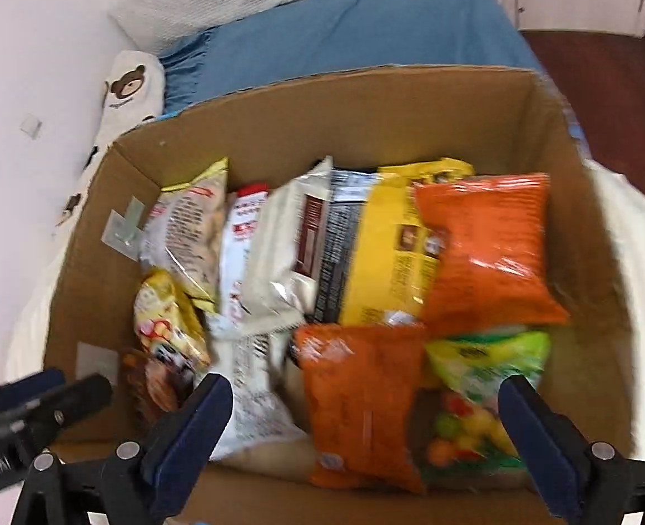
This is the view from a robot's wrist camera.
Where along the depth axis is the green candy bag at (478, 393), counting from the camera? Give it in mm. 158
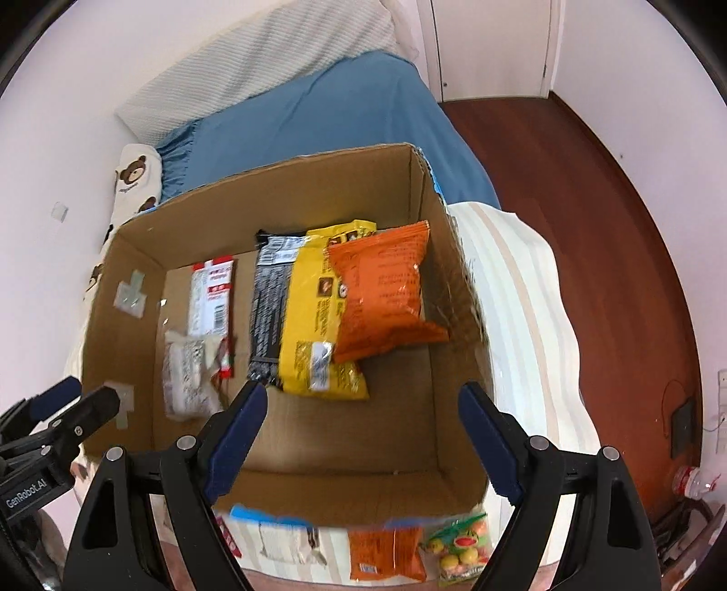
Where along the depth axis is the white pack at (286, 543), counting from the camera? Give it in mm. 196
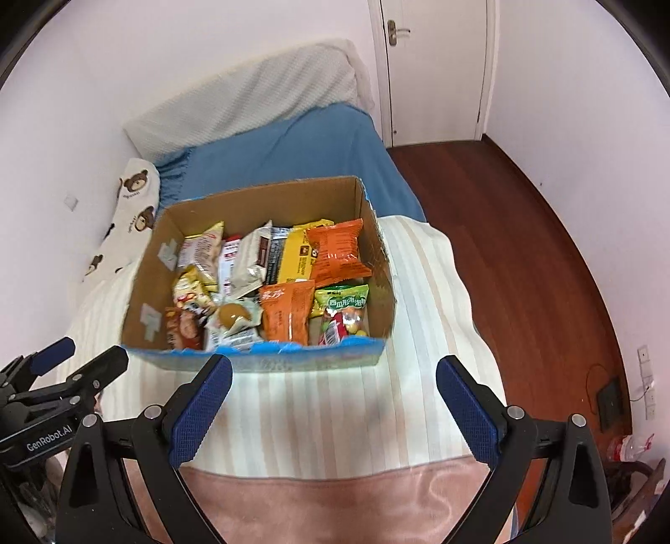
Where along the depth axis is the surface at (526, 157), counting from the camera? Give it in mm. 1207
